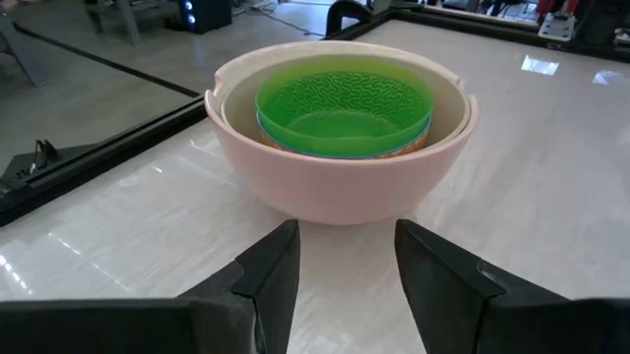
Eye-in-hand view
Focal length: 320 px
Operator: How far in front of the tool tip does the pale pink-cream bowl at (329, 191) sit along the gripper's pointing direction, ignoring sideways offset?
Robot: 0.069 m along the approach axis.
Operator: Check whether the end effector's approach axis comes within 0.01 m of the green bowl at (346, 107). Write 1 for yes and 0 for no.
Robot: 0
Operator: In this picture, how far from the camera is the green bowl at (346, 107)?
Robot: Roughly 0.289 m.
